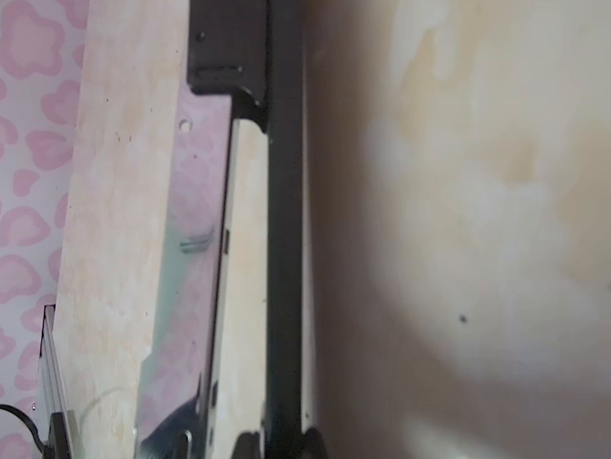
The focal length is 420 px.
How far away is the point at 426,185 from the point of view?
9.3 cm

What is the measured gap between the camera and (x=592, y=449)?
68 mm

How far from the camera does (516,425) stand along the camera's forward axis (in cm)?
7.7

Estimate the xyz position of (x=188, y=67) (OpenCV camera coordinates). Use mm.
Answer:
(-29, -37, 100)

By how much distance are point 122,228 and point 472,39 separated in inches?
10.62

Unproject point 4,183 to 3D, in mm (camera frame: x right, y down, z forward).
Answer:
(-418, -60, 549)

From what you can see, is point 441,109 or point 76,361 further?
point 76,361

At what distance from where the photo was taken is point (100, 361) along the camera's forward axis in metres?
0.323

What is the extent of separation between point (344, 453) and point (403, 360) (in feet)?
0.103

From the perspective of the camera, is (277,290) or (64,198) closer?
(277,290)

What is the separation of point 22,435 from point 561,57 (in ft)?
2.824

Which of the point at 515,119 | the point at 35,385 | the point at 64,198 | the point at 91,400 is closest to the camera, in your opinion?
the point at 515,119

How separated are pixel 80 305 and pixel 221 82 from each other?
14.94 inches

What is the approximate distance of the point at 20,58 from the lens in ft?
1.705

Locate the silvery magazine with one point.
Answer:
[192, 262]

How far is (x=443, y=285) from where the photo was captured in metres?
0.089

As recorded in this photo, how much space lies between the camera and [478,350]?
0.083 metres

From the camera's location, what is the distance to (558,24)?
0.074 metres
